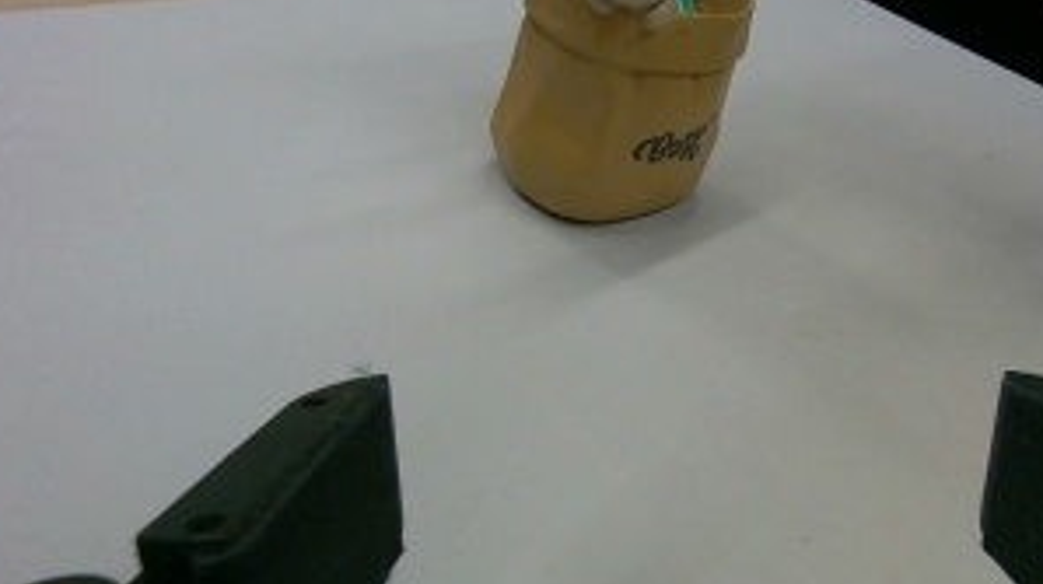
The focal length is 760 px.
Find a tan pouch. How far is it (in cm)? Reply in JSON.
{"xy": [603, 124], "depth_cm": 25.1}
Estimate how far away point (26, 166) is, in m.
0.24
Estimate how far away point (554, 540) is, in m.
0.18
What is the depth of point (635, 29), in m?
0.23
